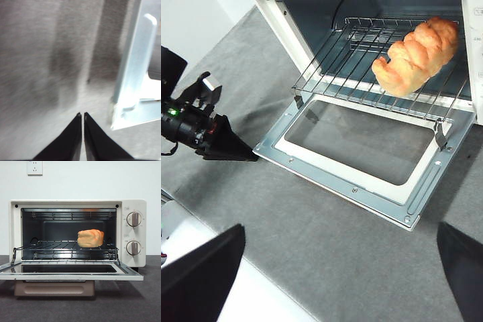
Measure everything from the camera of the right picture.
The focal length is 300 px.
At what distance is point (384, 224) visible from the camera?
0.37 meters

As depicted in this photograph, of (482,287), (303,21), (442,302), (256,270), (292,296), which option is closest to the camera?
(482,287)

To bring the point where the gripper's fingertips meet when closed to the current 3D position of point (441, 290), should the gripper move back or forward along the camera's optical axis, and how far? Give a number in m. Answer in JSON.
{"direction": "forward", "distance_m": 0.182}

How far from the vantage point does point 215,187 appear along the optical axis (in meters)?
0.54

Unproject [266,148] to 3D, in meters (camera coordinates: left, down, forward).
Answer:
(0.089, -0.020, 0.490)

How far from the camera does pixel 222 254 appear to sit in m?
0.10

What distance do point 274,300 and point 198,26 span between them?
1.48 m

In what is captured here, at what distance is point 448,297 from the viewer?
0.30 meters

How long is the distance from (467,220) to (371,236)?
11.1 cm

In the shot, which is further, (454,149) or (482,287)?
(454,149)

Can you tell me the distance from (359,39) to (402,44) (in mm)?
158

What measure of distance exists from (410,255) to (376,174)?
12.1cm

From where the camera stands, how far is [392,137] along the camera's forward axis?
439 millimetres

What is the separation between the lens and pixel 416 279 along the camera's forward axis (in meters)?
0.32

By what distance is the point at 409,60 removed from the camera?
0.34 m

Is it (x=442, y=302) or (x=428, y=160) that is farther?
(x=428, y=160)

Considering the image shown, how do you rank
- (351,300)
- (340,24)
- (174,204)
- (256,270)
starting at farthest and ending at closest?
(174,204)
(340,24)
(256,270)
(351,300)

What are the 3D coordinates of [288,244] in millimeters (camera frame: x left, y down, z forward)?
(45, 113, 414)

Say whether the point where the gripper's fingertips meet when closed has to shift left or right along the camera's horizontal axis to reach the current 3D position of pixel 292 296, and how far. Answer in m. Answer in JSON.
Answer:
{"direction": "left", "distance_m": 0.045}

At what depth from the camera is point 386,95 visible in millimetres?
435

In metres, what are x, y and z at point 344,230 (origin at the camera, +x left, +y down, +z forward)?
(-0.029, 0.090, 0.390)

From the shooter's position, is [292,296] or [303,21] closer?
[292,296]

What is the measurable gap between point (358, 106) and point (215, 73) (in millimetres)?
478

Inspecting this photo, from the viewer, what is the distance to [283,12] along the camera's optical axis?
0.42 m

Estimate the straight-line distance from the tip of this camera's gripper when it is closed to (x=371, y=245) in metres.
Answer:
0.26

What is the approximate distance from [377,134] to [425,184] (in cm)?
13.9

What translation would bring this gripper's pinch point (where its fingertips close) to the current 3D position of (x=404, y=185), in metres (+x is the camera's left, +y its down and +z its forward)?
(-0.088, 0.000, 0.228)
